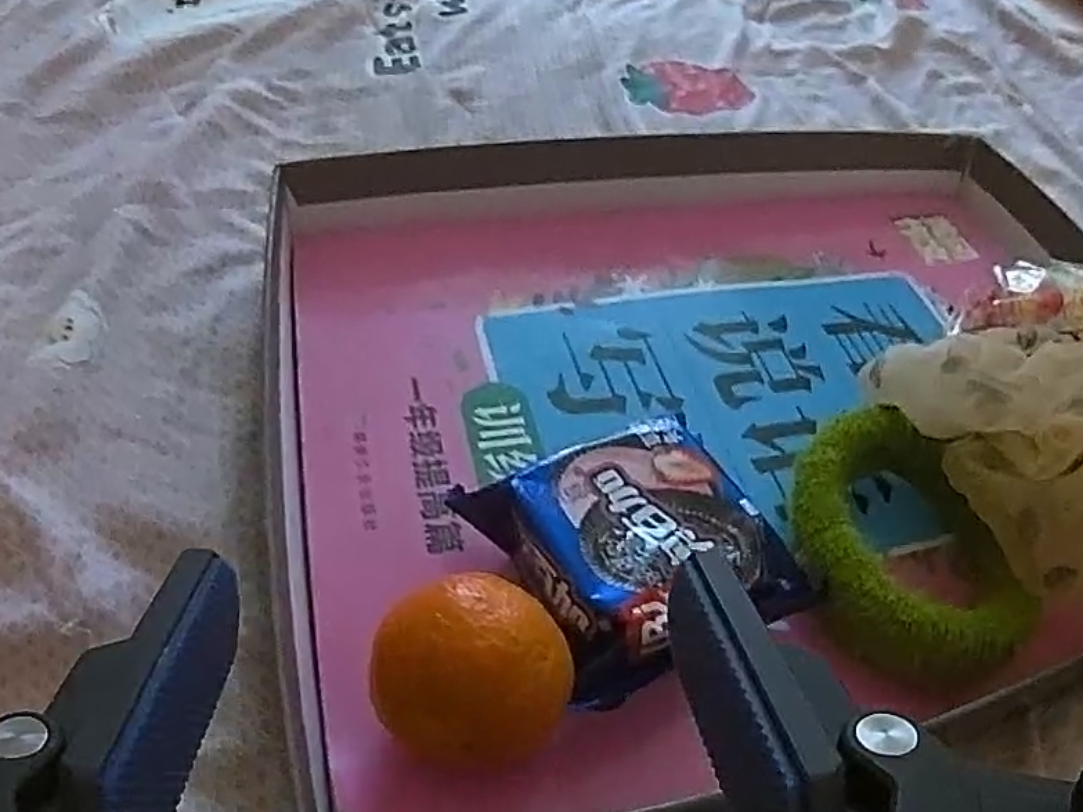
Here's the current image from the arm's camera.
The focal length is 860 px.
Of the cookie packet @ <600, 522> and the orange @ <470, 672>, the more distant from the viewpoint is the cookie packet.
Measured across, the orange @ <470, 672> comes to 3.9 cm.
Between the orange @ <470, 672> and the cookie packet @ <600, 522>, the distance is 5.2 cm.
